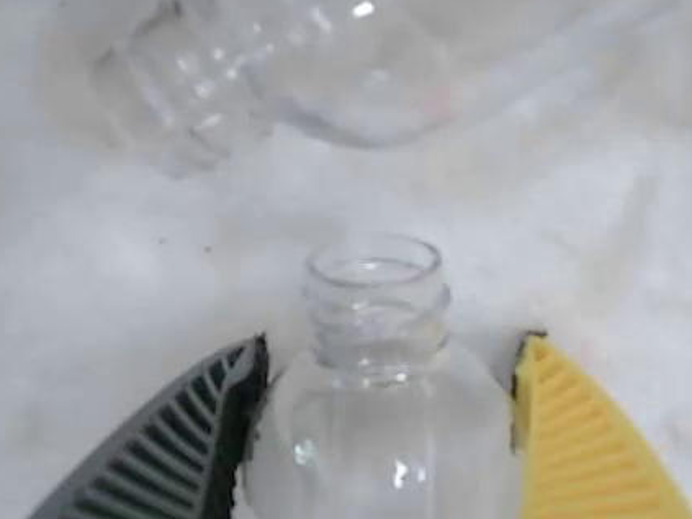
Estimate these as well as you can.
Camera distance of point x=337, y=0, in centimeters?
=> 10.7 cm
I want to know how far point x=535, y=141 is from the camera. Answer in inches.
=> 4.4 in
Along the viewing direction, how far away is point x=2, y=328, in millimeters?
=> 132 mm
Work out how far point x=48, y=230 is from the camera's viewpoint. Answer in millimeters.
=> 124 mm
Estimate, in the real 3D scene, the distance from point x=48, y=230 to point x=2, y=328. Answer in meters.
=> 0.022 m
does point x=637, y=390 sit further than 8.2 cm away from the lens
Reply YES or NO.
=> YES
